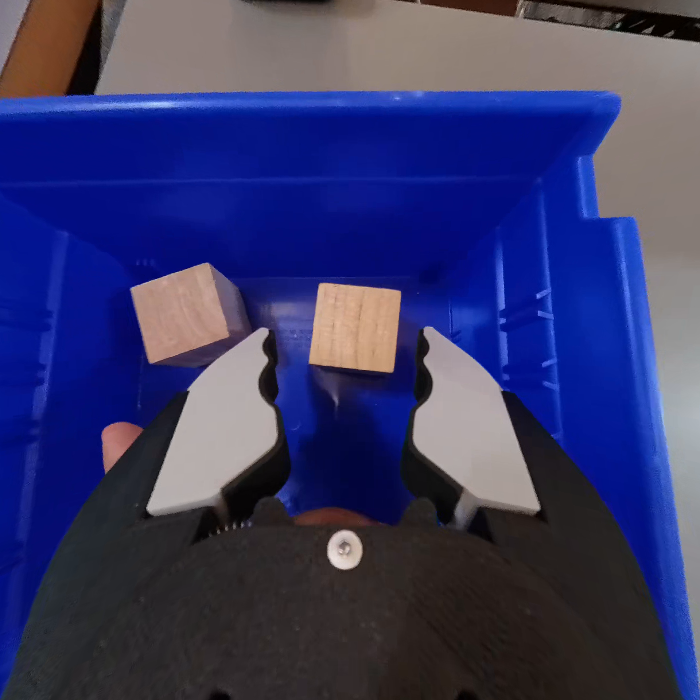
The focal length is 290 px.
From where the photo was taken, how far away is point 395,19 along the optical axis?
0.202 metres

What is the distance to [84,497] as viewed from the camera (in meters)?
0.140

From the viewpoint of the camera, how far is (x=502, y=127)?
84 mm

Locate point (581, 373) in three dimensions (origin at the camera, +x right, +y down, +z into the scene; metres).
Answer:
(0.067, 0.007, 0.085)

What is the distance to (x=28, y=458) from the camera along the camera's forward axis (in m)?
0.119

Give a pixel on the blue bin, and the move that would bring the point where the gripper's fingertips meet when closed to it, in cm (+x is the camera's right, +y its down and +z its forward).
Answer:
(310,136), offset (-1.1, -5.6, -5.5)

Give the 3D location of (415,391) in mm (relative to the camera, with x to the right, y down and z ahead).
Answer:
(24, 16, 111)

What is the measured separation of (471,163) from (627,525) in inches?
4.38

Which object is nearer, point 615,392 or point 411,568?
point 411,568

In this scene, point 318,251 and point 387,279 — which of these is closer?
point 318,251

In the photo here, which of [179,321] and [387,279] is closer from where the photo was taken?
[179,321]

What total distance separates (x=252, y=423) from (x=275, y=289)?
4.55 inches

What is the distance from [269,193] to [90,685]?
12.7 cm

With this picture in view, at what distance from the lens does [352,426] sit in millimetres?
168

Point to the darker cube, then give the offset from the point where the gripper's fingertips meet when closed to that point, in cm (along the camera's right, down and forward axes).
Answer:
(181, 313), offset (-7.7, -0.8, -0.8)

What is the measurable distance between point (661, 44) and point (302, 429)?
34.0 cm

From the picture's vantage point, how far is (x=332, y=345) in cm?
13.4

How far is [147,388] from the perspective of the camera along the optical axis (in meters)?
0.172

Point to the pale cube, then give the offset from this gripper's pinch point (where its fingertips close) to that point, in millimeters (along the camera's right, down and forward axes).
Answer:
[354,329], offset (3, 0, -10)

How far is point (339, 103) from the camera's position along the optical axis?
0.081m
